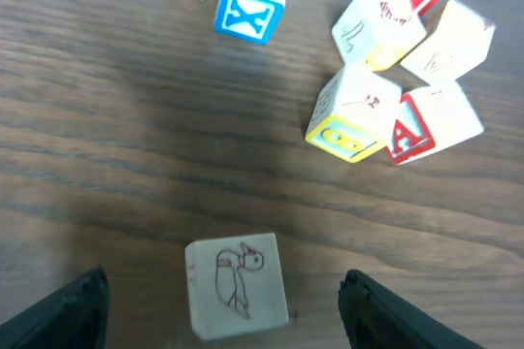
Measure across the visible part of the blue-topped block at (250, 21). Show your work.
Physical span: about 3.3 cm
Edge pixels: (215, 21), (278, 21)
Span in the image = 278 - 215 = 63 px
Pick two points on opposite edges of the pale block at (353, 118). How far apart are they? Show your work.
Physical span: about 4.2 cm
Edge pixels: (335, 156), (375, 74)
Span in the image = sqrt((375 - 335)^2 + (156 - 74)^2) = 91 px
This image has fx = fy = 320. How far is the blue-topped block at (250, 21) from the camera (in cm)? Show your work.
Depth = focal length * physical span / span in the image = 320 * 3.3 / 63 = 16.8 cm
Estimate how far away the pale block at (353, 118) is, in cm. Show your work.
Depth = focal length * physical span / span in the image = 320 * 4.2 / 91 = 14.8 cm
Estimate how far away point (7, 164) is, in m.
0.13
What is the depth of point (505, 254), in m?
0.17
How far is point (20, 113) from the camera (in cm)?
13.6
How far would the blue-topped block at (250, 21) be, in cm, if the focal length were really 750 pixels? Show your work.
Depth = focal length * physical span / span in the image = 750 * 3.3 / 63 = 39.3 cm
